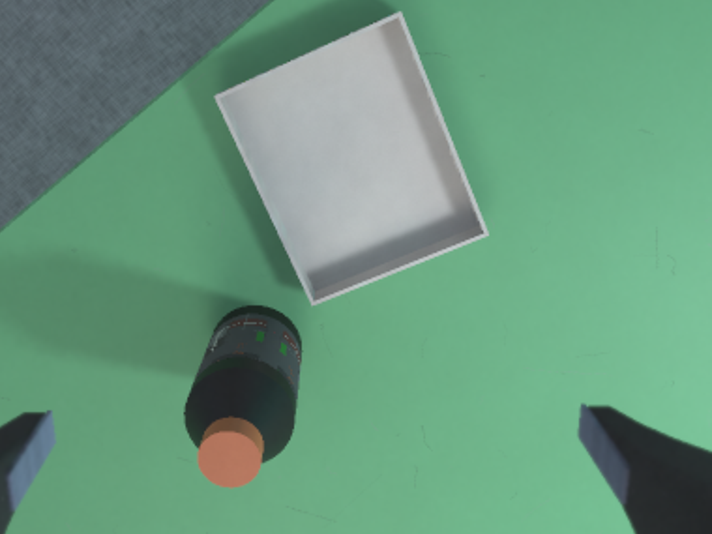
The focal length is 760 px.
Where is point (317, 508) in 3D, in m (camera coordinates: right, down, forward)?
(-0.026, 0.161, 0.514)

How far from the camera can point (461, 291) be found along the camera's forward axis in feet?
1.535

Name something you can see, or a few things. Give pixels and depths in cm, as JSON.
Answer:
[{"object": "tray", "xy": [353, 160], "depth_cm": 43.8}, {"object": "bottle", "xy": [244, 394], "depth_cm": 37.6}]

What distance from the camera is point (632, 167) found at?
447 millimetres

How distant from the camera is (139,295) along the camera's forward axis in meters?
0.464

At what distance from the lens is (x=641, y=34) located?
42.3 centimetres

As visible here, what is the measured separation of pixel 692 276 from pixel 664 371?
6.3 centimetres

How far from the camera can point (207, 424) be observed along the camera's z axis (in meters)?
0.371

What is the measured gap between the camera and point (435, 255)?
44.0 centimetres

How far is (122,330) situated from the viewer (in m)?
0.471

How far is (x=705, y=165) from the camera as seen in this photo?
0.447m

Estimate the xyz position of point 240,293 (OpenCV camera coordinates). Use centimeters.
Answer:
(-7.1, 1.6, 46.5)

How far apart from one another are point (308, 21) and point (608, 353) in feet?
0.885
